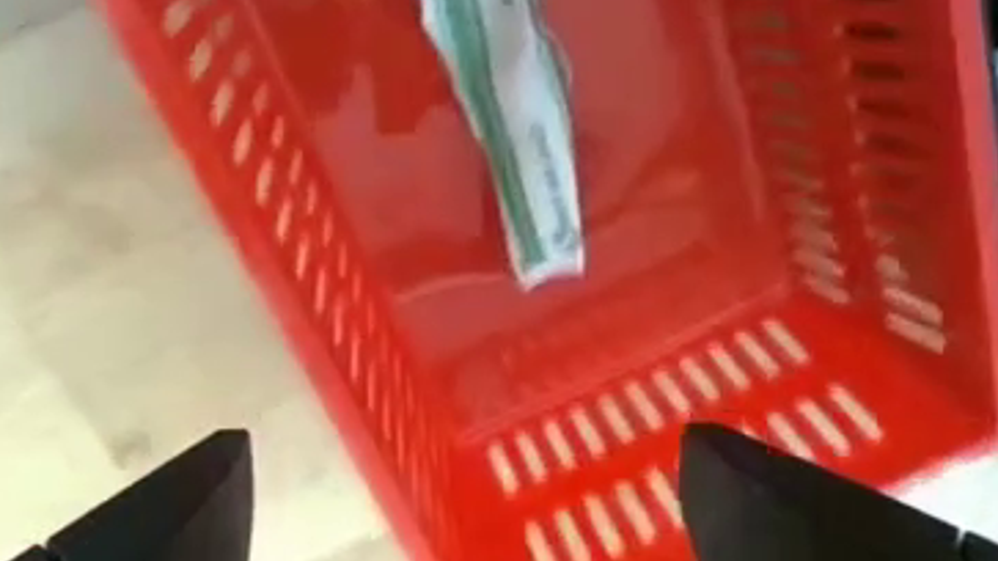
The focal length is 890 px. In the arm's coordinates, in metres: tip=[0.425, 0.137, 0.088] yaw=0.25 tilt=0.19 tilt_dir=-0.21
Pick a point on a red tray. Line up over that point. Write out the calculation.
Red tray: at (317, 320)
Spot straight below the gripper: (357, 224)
Offset right in the image ≈ -0.014 m
Offset up in the image ≈ 0.002 m
Image right, in the arm's axes = (cos(yaw), sin(yaw)) = (cos(0.25), sin(0.25)) = (0.969, 0.247)
Image up, in the arm's axes = (-sin(yaw), cos(yaw)) = (-0.247, 0.969)
Move = offset right × image right + offset up × image up = -0.014 × (0.969, 0.247) + 0.002 × (-0.247, 0.969) = (-0.014, -0.002) m
New position = tip + move = (0.425, 0.137) + (-0.014, -0.002) = (0.411, 0.135) m
Length of the move = √((-0.014)² + (-0.002)²) = 0.014 m
Lined up to begin with (within 0.02 m)? 0.014 < 0.02, so yes
